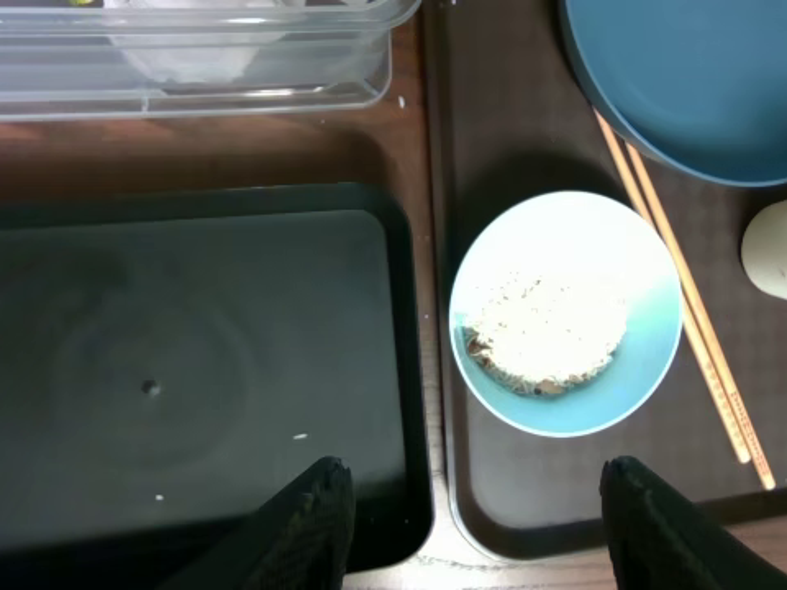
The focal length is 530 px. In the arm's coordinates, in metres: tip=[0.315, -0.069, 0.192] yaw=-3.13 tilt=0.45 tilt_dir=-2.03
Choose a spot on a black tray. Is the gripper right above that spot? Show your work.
Black tray: pixel (227, 295)
Spot straight below the gripper: (392, 336)
Gap right in the picture ≈ -0.084 m
Gap up in the picture ≈ 0.023 m
Picture right, in the arm's axes = (cos(yaw), sin(yaw)) = (cos(-3.13), sin(-3.13)) = (-1.000, -0.012)
Picture up, in the arm's axes = (-sin(yaw), cos(yaw)) = (0.012, -1.000)
Move = gap right × picture right + gap up × picture up = -0.084 × (-1.000, -0.012) + 0.023 × (0.012, -1.000) = (0.084, -0.022) m
Goal = tip + move = (0.315, -0.069) + (0.084, -0.022) = (0.399, -0.091) m
Length of the move = √(0.084² + (-0.022)²) = 0.087 m
Lined up (within 0.02 m)? 0.087 ≥ 0.02, so no
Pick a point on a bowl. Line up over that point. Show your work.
Bowl: pixel (564, 231)
Spot straight below the gripper: (392, 336)
Gap right in the picture ≈ 0.088 m
Gap up in the picture ≈ 0.057 m
Picture right, in the arm's axes = (cos(yaw), sin(yaw)) = (cos(-3.13), sin(-3.13)) = (-1.000, -0.012)
Picture up, in the arm's axes = (-sin(yaw), cos(yaw)) = (0.012, -1.000)
Move = gap right × picture right + gap up × picture up = 0.088 × (-1.000, -0.012) + 0.057 × (0.012, -1.000) = (-0.087, -0.058) m
Goal = tip + move = (0.315, -0.069) + (-0.087, -0.058) = (0.228, -0.127) m
Length of the move = √((-0.087)² + (-0.058)²) = 0.105 m
Lined up before the move (within 0.02 m)? 0.105 ≥ 0.02, so no
